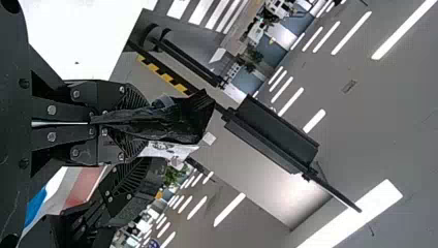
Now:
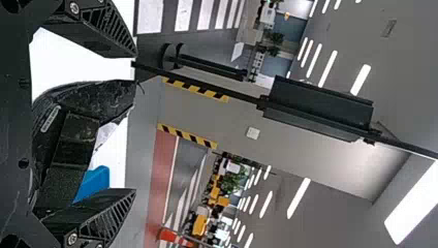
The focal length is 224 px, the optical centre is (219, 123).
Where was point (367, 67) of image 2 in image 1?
[322, 112]
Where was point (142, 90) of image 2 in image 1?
hidden
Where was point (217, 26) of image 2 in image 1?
[208, 25]
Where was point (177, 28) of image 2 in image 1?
[170, 12]
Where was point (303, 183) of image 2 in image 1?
[237, 197]
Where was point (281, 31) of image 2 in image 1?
[262, 52]
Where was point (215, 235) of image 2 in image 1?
[136, 225]
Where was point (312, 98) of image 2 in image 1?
[272, 125]
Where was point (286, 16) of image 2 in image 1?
[271, 40]
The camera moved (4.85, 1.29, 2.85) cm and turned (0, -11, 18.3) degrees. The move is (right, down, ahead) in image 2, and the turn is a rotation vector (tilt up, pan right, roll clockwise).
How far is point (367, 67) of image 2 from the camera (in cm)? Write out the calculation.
Same point in image 1: (322, 112)
Lens distortion: small
With the camera's turn undone = (322, 112) rotated by (0, 11, -18.3) degrees = (369, 68)
Parallax in x = 369 - 367 = 2 px, too small to triangulate
Estimated depth: about 372.1 cm
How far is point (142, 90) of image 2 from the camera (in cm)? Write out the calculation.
Same point in image 1: hidden, so can't triangulate
Estimated depth: about 215.4 cm
